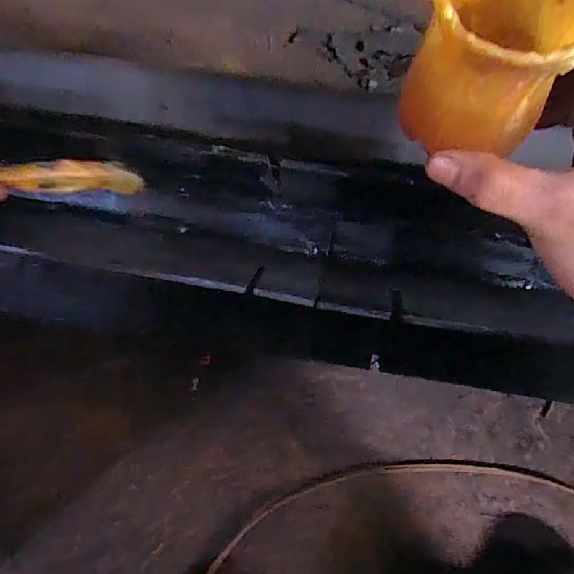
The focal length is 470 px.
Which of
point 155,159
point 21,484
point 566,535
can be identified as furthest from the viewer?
point 21,484

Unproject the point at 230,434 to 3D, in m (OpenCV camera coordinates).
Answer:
(-0.069, 0.185, 0.568)

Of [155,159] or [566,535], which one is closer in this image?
[155,159]

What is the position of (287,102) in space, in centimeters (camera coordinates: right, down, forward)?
(0.2, -13.8, 36.8)

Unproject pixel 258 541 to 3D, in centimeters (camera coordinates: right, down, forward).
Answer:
(-3.3, 30.5, 53.2)

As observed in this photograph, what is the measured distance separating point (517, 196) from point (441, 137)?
0.040m

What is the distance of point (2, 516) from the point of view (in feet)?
1.835

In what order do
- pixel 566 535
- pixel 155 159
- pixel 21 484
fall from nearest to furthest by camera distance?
pixel 155 159 < pixel 566 535 < pixel 21 484

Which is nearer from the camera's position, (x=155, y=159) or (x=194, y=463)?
(x=155, y=159)

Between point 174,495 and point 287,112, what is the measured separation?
452 millimetres

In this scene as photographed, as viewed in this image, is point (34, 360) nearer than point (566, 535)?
No

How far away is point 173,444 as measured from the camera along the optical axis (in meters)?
0.572

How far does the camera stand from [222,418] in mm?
571

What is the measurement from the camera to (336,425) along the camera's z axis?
572mm

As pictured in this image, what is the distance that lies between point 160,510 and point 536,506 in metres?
0.453

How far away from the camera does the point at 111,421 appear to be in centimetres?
58.5

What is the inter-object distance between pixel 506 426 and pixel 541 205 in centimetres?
46.3

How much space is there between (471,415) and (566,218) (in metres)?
0.441

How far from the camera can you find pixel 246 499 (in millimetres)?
549

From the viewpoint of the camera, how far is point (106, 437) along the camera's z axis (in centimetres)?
58.2

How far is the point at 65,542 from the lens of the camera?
1.799ft

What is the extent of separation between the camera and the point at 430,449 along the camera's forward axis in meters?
0.561

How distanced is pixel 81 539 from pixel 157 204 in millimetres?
434
